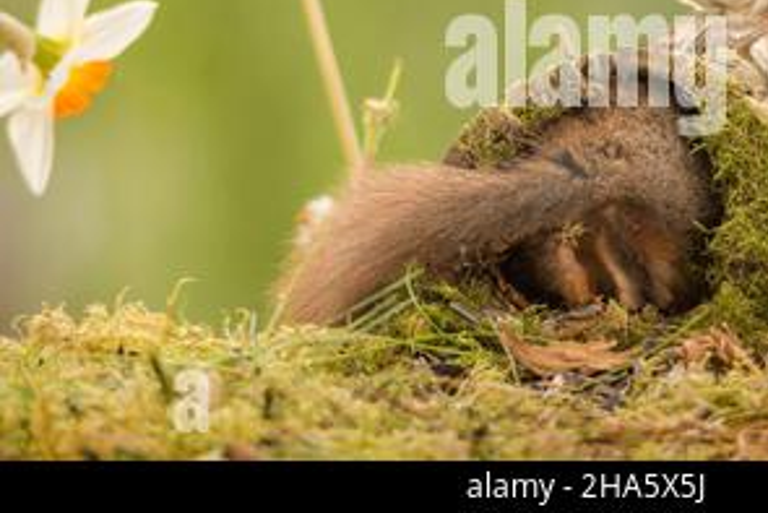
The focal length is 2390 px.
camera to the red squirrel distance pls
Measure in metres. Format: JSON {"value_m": 0.927}
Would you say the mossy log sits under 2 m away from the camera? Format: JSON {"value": true}
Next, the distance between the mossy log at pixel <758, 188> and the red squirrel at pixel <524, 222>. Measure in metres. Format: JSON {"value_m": 0.095}
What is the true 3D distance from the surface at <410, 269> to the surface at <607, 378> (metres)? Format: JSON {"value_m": 0.100}
